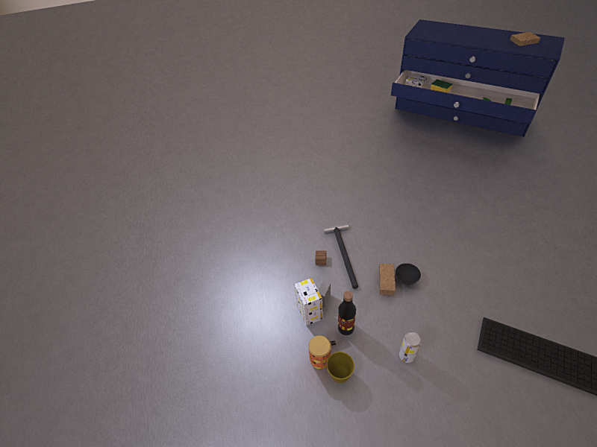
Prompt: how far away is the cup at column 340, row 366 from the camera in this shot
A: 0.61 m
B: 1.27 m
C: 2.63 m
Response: B

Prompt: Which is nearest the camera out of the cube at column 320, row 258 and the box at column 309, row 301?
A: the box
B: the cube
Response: A

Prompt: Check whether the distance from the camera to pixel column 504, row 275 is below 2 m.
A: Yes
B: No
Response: A

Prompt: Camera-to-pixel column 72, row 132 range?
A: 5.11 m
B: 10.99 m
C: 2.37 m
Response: C

